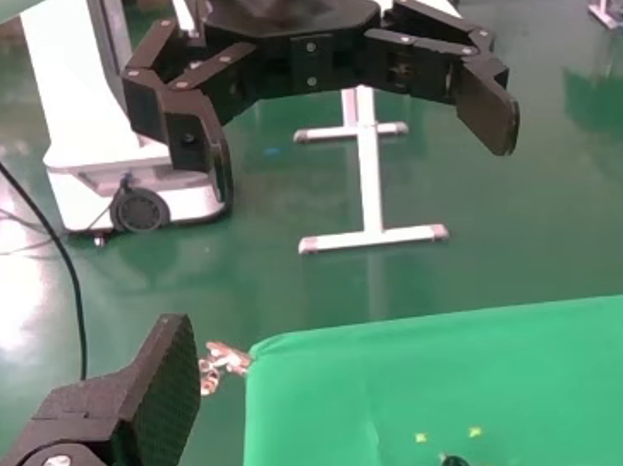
Prompt: I want to know how far pixel (393, 343) is from pixel (507, 346). Answer in cm. No need to be exact. Format: JSON
Response: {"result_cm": 14}

Prompt: Looking at this photo, what's the depth of pixel (393, 343) in cm? No need to be exact. Format: JSON
Response: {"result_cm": 93}

Prompt: Work out how far pixel (507, 346) is from the camera's viewpoint. Answer in cm. No need to be exact. Format: JSON
Response: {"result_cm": 90}

